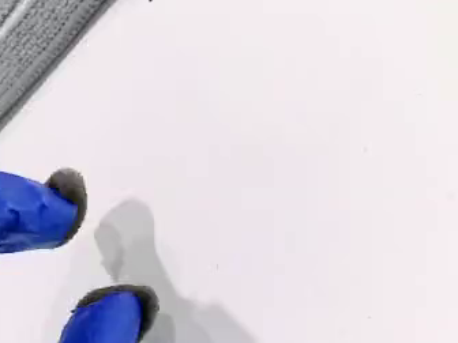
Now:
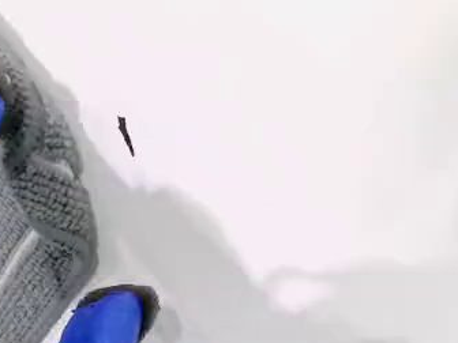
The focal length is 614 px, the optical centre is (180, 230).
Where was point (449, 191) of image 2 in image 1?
out of view
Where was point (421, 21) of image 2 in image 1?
out of view
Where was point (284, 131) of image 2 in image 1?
out of view
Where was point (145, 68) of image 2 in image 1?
out of view
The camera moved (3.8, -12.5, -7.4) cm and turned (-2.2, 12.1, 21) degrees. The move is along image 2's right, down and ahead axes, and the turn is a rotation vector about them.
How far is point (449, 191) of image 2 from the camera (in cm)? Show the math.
Same point in image 1: out of view, so can't triangulate
Depth by eye ≈ 12.1 cm
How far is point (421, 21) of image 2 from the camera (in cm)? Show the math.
Same point in image 1: out of view, so can't triangulate
Depth by eye ≈ 11.7 cm
